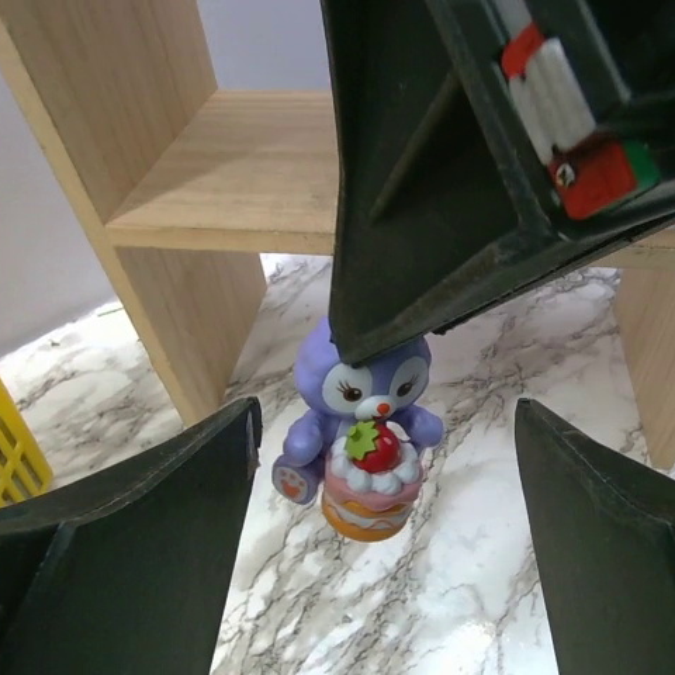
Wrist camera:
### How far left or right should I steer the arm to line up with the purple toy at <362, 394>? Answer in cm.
Left 0.5 centimetres.

